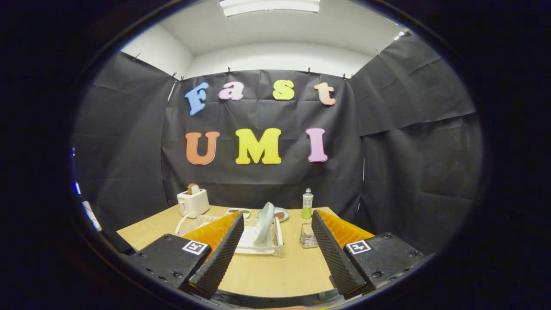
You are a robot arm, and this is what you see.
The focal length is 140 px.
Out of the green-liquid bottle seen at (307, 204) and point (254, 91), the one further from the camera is point (254, 91).
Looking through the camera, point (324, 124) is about 1.075 metres away.
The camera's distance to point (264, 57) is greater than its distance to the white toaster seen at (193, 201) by 0.499 metres.
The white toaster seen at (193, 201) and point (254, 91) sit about 1.067 metres from each other.
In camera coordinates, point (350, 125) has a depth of 1.080 metres.
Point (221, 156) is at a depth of 0.999 metres.
